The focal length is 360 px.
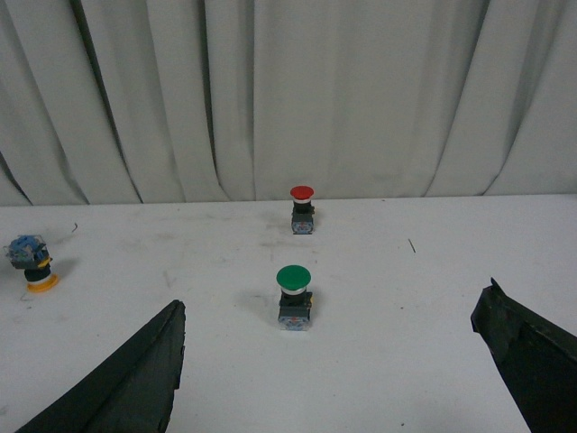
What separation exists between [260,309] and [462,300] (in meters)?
0.262

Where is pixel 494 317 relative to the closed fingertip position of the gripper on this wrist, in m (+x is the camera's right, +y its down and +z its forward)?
(0.043, 0.001, -0.012)

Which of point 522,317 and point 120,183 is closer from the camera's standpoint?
point 522,317

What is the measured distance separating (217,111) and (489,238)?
49.0cm

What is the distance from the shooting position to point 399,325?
43.0 centimetres

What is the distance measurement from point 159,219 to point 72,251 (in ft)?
0.487

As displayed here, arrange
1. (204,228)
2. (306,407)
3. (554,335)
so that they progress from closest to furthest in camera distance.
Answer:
(554,335) → (306,407) → (204,228)

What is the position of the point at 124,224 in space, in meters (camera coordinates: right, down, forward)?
(-0.299, 0.006, 0.650)

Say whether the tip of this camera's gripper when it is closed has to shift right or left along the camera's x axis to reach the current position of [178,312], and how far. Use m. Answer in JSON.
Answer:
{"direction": "left", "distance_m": 0.037}

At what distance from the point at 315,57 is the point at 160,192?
0.380 meters

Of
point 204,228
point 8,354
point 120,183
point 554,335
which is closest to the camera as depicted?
point 554,335

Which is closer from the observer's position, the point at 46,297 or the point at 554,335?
the point at 554,335

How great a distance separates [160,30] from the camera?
1.691 feet

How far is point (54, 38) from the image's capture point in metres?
0.529

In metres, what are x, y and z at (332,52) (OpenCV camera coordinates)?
(0.066, -0.256, 0.544)

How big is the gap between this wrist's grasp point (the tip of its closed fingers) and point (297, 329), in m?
0.342

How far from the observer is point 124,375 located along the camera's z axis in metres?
0.072

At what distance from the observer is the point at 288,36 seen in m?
0.527

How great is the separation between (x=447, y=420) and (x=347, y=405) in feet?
0.302

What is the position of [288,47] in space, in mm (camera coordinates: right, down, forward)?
(-2, -260, 536)

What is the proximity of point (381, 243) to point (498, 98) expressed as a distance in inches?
12.02

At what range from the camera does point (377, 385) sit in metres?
0.363

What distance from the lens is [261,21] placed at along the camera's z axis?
0.509 meters

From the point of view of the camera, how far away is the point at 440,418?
0.332 m

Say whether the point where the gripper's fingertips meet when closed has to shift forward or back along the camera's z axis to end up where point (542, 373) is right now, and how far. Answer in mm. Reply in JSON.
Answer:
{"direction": "back", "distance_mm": 27}

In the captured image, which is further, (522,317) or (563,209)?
(563,209)

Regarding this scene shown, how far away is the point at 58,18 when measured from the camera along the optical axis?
0.516m
